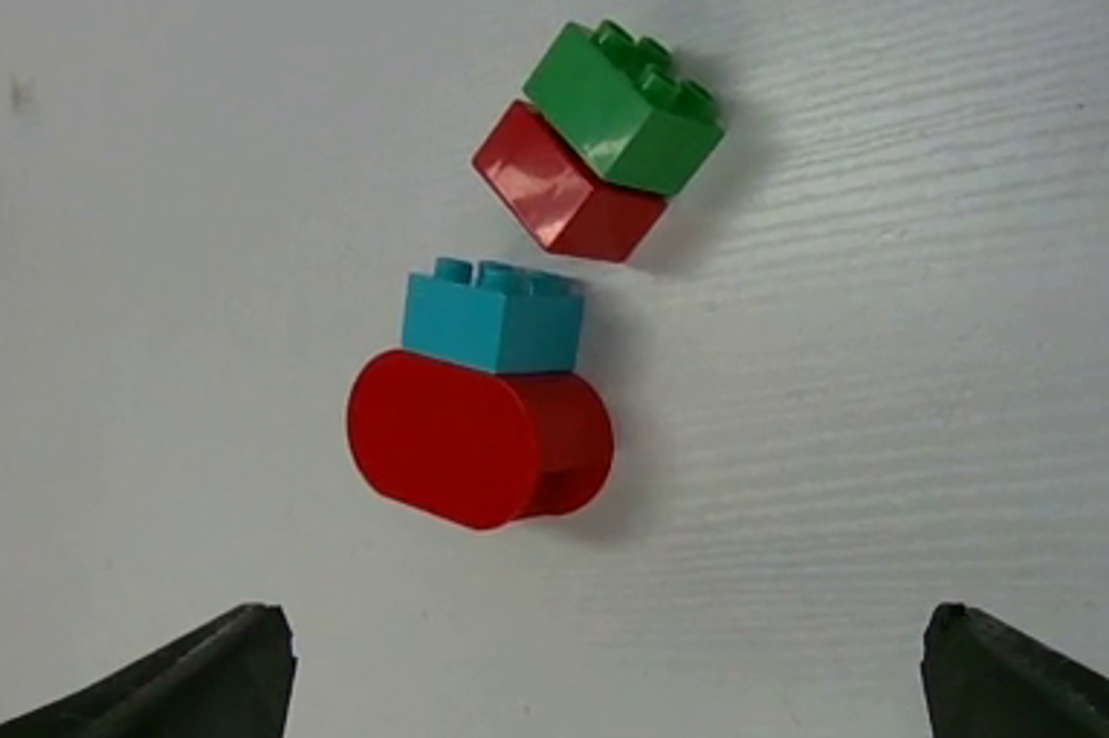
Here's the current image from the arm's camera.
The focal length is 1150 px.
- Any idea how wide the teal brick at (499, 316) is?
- Maybe 1.0 inches.
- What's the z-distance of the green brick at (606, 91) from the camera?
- It's 9.6 inches away.
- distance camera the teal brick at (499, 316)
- The teal brick at (499, 316) sits about 10.4 inches away.
